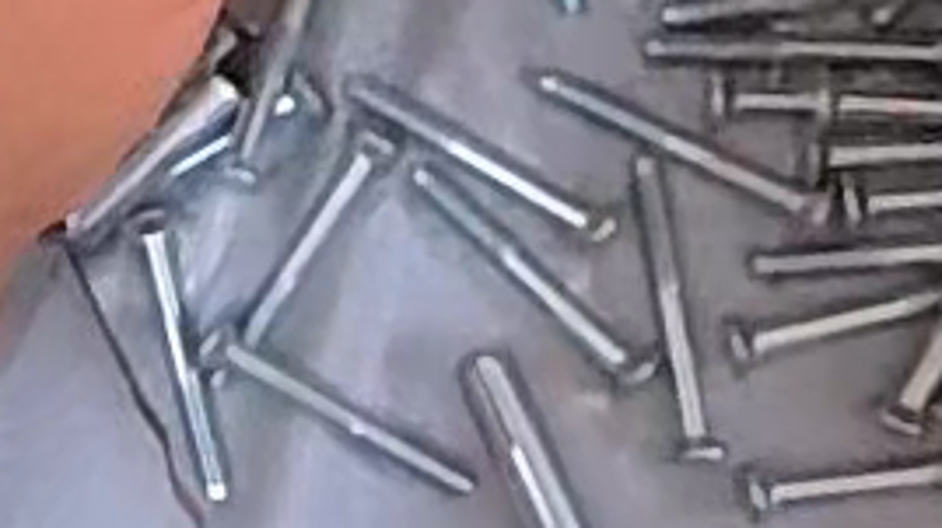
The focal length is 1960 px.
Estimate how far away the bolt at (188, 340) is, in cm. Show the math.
Endpoints: (149, 214), (217, 504)
Actual size ≈ 5.6 cm
Apparent size = sqrt((217 - 149)^2 + (504 - 214)^2) = 298 px
Depth = focal length * actual size / apparent size = 1960 * 5.6 / 298 = 36.8 cm
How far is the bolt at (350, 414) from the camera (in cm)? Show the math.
Endpoints: (208, 344), (477, 484)
Actual size ≈ 5.6 cm
Apparent size = sqrt((477 - 208)^2 + (484 - 344)^2) = 303 px
Depth = focal length * actual size / apparent size = 1960 * 5.6 / 303 = 36.2 cm
